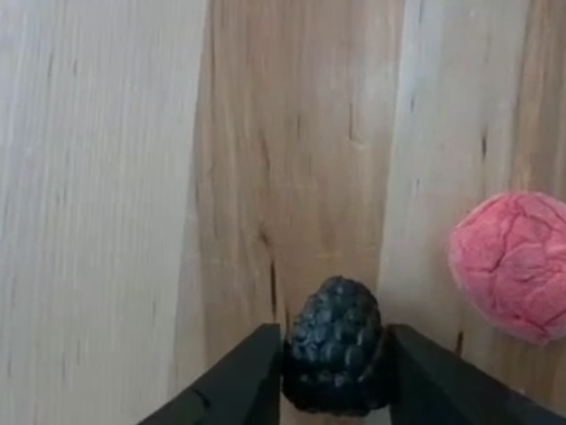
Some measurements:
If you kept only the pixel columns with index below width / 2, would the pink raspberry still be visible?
no
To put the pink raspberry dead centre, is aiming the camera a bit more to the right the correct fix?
yes
